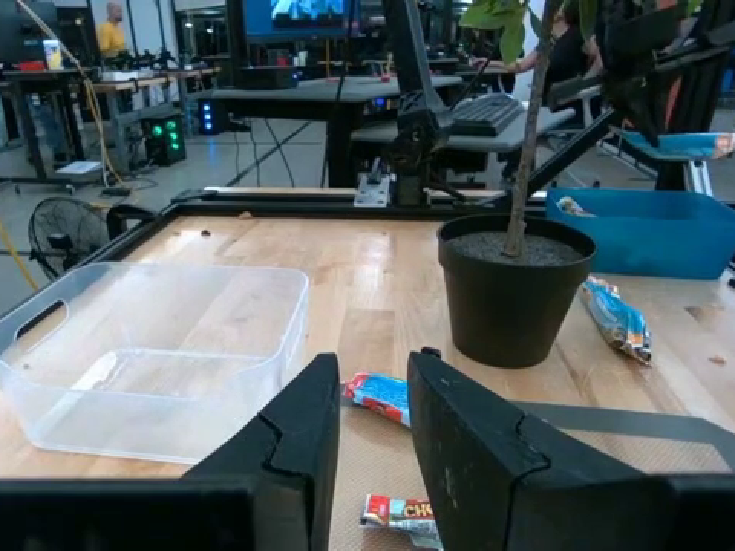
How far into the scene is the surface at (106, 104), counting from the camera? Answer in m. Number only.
3.457
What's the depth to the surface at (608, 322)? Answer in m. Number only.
0.463
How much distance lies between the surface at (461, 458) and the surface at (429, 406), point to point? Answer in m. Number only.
0.014
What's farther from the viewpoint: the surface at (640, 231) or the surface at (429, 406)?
surface at (640, 231)
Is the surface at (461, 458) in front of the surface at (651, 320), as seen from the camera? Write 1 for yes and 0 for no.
1
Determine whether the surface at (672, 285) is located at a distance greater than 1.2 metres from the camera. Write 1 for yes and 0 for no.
0
